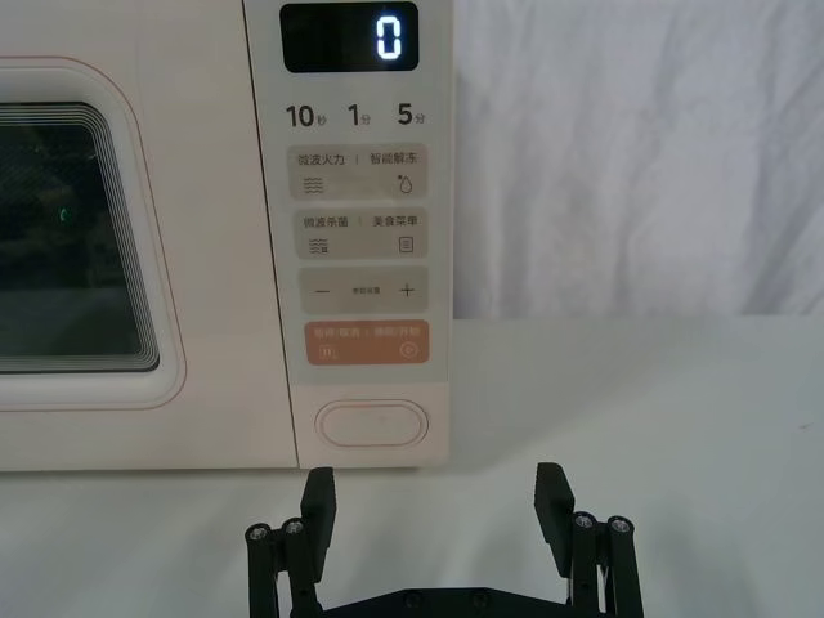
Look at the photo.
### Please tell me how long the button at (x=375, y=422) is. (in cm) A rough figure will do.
around 6 centimeters

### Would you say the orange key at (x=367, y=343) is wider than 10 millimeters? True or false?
true

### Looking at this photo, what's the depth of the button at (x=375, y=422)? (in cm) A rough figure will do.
around 26 centimeters

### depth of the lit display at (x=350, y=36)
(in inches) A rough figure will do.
around 8 inches

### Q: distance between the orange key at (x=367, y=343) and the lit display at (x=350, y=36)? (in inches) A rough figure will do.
around 5 inches

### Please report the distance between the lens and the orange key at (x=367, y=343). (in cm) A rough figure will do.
around 24 centimeters

